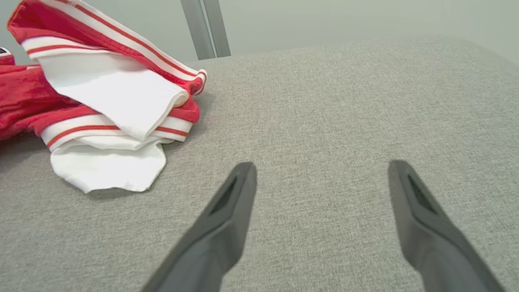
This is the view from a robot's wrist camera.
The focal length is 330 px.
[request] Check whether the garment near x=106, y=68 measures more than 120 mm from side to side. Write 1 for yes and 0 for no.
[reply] 0
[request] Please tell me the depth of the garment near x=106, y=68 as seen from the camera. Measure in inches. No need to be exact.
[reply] 10 in
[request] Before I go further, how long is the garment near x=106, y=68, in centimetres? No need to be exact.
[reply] 14 cm
